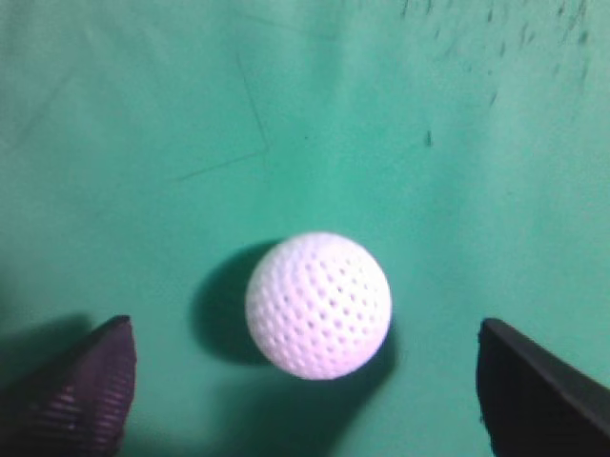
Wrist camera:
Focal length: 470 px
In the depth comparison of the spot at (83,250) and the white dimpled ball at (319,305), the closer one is the white dimpled ball at (319,305).
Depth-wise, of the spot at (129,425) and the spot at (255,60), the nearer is the spot at (255,60).
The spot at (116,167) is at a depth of 14.5 centimetres.
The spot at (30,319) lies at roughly 15.5 centimetres from the camera.
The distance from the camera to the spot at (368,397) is 16.0 centimetres.
